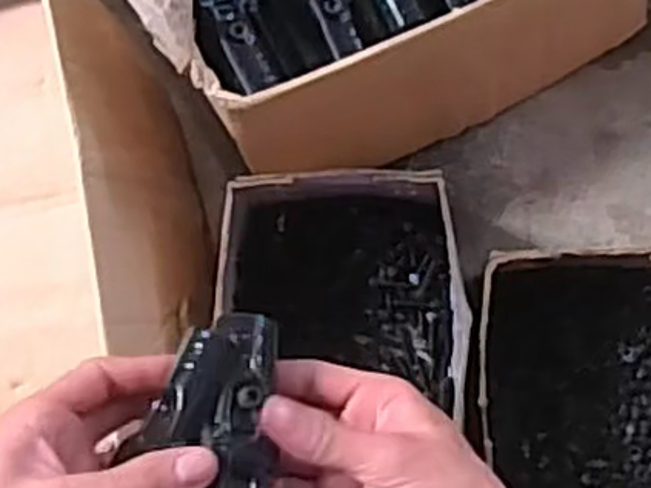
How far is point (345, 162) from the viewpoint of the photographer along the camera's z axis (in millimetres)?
658

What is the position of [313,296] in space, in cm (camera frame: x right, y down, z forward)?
(-0.7, 3.4, 67.3)

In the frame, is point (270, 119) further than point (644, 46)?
No

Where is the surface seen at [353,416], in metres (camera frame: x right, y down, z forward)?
(0.014, 0.082, 0.489)

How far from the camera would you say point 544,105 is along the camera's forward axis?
71.0cm

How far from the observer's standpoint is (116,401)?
481 mm

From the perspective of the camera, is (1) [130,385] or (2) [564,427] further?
(2) [564,427]

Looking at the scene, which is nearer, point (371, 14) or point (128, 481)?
point (128, 481)

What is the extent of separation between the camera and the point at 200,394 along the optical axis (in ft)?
1.530

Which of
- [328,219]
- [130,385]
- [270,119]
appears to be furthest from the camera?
[328,219]

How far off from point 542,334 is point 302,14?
0.258 meters

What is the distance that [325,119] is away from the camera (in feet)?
2.036

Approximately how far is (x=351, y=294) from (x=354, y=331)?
2.5 centimetres

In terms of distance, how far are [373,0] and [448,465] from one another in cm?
31.4

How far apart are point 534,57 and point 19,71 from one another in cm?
33.2

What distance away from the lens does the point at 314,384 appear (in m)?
0.495

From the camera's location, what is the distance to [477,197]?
2.305ft

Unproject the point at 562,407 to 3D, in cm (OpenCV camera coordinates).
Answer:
(15.5, 10.7, 65.6)

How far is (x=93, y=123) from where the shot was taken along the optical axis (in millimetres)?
605

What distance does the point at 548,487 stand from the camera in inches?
25.15

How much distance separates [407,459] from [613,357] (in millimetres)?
259

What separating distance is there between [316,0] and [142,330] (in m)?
0.227

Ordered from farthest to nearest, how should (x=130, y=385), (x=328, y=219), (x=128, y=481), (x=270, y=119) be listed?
(x=328, y=219) > (x=270, y=119) > (x=130, y=385) > (x=128, y=481)
